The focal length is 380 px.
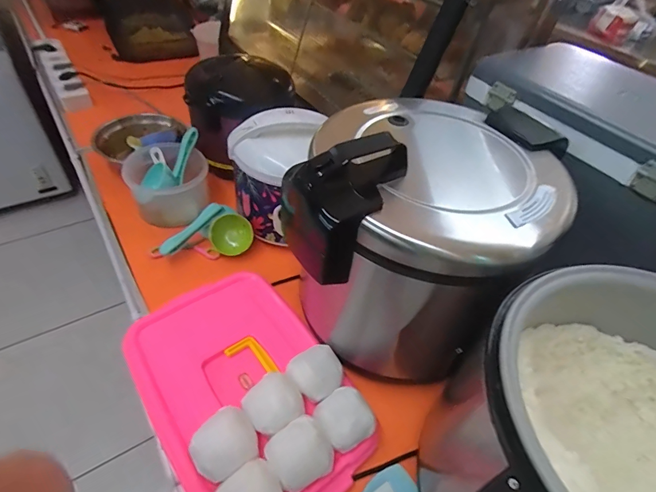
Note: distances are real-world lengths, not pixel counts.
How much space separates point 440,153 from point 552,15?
0.593 meters

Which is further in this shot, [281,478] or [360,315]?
[360,315]

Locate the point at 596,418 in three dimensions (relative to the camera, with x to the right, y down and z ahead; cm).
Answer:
(35.4, 22.8, 50.6)

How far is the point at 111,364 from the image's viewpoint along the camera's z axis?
1451mm

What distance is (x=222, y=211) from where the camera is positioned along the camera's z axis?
0.859m

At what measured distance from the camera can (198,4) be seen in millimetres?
1848

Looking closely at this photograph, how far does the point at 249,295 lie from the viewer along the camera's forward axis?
0.755m

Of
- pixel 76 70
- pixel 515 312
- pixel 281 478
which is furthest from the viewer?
pixel 76 70

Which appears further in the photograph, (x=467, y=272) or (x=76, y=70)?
(x=76, y=70)

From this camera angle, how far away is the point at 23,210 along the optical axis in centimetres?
172.2

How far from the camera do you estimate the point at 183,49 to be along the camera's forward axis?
1.554 m

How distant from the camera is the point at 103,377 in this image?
1427 millimetres

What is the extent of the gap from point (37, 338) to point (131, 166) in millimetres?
990

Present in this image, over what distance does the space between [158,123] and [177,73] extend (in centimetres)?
46.9

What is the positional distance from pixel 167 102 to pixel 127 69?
17.3 centimetres

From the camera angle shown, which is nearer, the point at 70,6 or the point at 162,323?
the point at 162,323

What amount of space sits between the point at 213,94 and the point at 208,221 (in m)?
0.303

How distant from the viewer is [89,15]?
5.259 ft

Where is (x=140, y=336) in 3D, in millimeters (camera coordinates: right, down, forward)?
(-325, 158, 665)

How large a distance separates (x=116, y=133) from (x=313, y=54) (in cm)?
60.6

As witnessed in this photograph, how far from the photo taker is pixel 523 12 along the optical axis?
33.06 inches

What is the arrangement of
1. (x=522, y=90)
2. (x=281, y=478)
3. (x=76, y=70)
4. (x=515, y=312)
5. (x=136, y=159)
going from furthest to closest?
(x=76, y=70) → (x=136, y=159) → (x=522, y=90) → (x=281, y=478) → (x=515, y=312)

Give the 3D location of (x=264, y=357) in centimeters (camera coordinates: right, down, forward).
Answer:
(-11.4, 19.8, 68.1)
